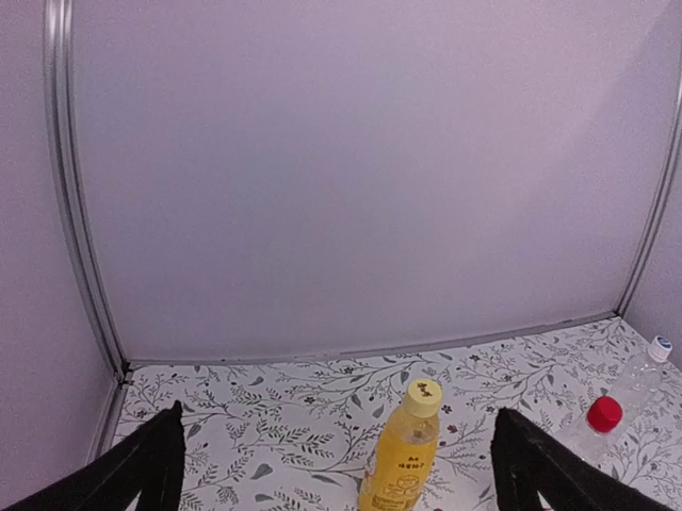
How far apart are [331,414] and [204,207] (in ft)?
1.16

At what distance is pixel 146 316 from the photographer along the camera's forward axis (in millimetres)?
539

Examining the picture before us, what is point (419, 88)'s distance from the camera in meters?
0.47

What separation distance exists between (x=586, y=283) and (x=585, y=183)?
26.1 centimetres

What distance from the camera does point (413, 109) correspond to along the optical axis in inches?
18.81

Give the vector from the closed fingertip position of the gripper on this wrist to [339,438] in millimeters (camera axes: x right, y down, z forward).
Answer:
(2, 210, 369)

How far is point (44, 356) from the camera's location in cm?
34.9

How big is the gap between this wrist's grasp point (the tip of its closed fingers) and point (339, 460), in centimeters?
40.3

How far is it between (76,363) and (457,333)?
67.7cm

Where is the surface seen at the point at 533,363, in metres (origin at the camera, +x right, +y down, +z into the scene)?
(0.375, 0.216, 0.604)

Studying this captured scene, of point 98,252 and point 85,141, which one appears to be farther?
point 98,252

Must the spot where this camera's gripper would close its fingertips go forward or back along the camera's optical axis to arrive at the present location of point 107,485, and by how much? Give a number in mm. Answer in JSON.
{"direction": "back", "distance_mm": 40}

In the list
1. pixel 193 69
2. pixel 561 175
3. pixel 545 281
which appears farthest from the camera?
pixel 545 281

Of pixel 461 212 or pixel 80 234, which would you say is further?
pixel 461 212

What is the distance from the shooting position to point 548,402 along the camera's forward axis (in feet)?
1.68

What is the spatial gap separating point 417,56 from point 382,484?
1.712 ft

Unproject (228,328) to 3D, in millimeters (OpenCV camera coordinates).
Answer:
(-181, 129, 576)

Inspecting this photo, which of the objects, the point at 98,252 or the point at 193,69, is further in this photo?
the point at 98,252

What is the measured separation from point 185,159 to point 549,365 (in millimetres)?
717

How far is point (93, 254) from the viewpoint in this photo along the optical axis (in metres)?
0.47

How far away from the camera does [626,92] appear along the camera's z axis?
0.52m

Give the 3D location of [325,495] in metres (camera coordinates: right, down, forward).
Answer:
(-0.015, 0.301, 0.377)

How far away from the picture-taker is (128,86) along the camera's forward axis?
392mm

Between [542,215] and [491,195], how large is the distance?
5.33 inches

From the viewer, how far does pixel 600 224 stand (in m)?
0.64

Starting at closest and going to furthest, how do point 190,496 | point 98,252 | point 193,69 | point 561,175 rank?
point 190,496 → point 193,69 → point 98,252 → point 561,175

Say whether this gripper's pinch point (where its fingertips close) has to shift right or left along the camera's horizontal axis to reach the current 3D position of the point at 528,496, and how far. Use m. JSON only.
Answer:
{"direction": "right", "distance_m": 0.051}
